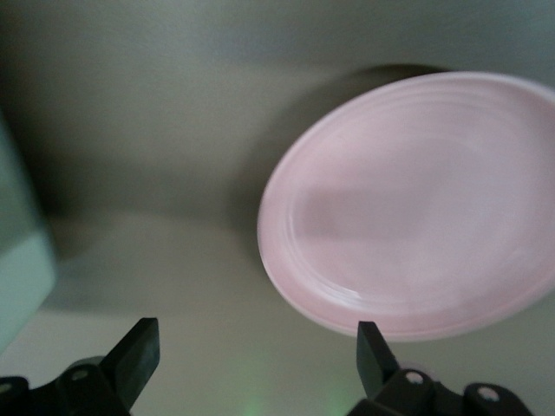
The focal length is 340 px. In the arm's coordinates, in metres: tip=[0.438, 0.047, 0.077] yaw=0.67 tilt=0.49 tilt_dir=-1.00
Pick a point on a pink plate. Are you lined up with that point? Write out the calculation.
Pink plate: at (408, 217)
Going straight down, the gripper lands at: (270, 242)
Error right in the image ≈ 0.092 m
Error up in the image ≈ 0.015 m
Image right, in the arm's axes = (cos(yaw), sin(yaw)) = (cos(0.67), sin(0.67)) = (0.784, 0.621)
Image up, in the arm's axes = (-sin(yaw), cos(yaw)) = (-0.621, 0.784)
Move = error right × image right + error up × image up = 0.092 × (0.784, 0.621) + 0.015 × (-0.621, 0.784) = (0.063, 0.069) m
New position = tip + move = (0.438, 0.047) + (0.063, 0.069) = (0.501, 0.116) m
Length of the move = √(0.063² + 0.069²) = 0.093 m
Lined up (within 0.02 m)? 0.093 ≥ 0.02, so no
